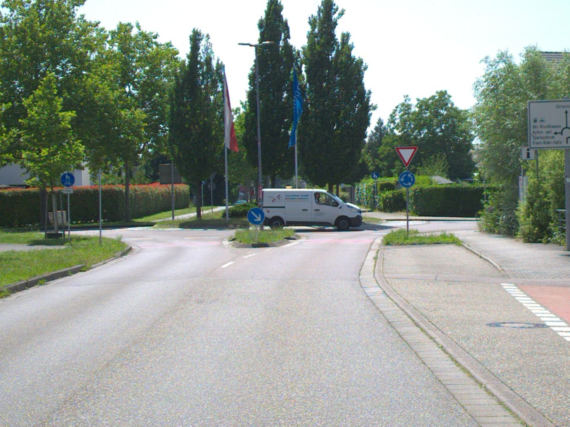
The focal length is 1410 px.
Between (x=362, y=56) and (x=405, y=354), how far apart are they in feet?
196

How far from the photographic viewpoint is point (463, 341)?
1498 cm

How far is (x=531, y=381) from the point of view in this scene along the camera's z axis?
11664 mm

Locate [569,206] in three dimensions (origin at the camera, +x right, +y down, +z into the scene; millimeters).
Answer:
(8350, -215, 41085)

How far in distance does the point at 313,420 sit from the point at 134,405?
149 centimetres

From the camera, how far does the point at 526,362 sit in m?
13.1

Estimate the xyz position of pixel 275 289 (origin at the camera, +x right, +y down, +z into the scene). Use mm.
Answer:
(-164, 1267, 23536)

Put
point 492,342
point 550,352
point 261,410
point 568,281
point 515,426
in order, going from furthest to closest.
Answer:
1. point 568,281
2. point 492,342
3. point 550,352
4. point 261,410
5. point 515,426

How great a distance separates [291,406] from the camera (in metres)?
10.5

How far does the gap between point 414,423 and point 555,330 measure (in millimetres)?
7409

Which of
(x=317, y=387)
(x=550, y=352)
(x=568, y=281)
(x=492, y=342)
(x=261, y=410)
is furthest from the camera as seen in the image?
(x=568, y=281)

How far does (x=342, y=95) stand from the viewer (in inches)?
2825

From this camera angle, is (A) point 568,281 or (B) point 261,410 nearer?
(B) point 261,410

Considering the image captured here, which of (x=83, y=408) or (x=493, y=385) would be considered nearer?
(x=83, y=408)

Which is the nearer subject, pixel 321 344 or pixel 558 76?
pixel 321 344

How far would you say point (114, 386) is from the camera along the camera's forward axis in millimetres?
11697

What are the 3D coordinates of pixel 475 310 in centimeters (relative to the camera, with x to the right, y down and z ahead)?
(262, 134, 1938)

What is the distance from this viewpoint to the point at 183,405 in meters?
10.6

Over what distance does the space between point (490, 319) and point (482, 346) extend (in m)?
3.57

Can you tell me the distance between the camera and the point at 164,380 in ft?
39.4

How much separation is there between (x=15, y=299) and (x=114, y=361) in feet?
32.6

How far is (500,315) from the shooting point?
1871 cm

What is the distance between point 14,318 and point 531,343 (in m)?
7.67
